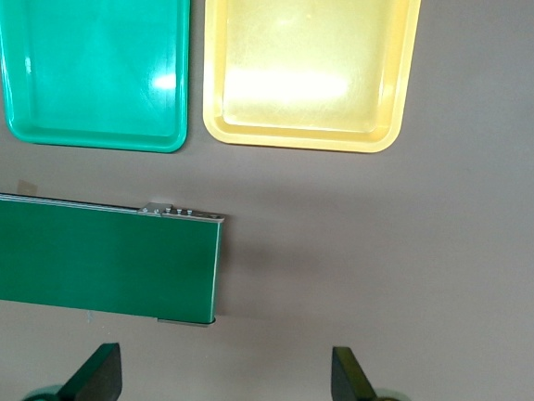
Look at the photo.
(1) move needed by the fingertips to reach the yellow tray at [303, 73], gripper frame
(Unit: inches)
Solution: 3.2 inches right, then 8.9 inches up, then 13.8 inches forward.
